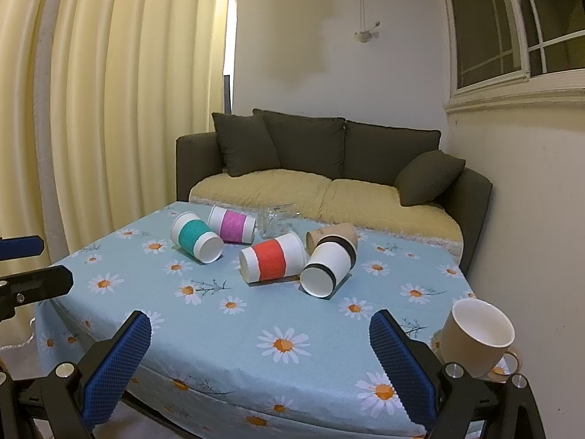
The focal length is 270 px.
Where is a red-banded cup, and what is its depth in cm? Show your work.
Pixel: (273, 257)
Endpoints: (266, 240), (279, 279)
Size in pixels = √((279 − 266)² + (279 − 240)²) = 41 px
True size ≈ 6.4 cm
Distance = focal length × true size ÷ size in pixels = 270 × 6.4 ÷ 41 = 42.1 cm
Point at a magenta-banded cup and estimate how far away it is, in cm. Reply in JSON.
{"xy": [233, 225], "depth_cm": 53.6}
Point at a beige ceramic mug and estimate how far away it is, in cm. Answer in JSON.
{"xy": [478, 339], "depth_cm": 22.4}
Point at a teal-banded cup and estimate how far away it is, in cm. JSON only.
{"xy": [196, 238], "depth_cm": 46.6}
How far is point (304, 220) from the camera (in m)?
0.70
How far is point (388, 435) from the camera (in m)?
0.22
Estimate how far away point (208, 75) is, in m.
1.50
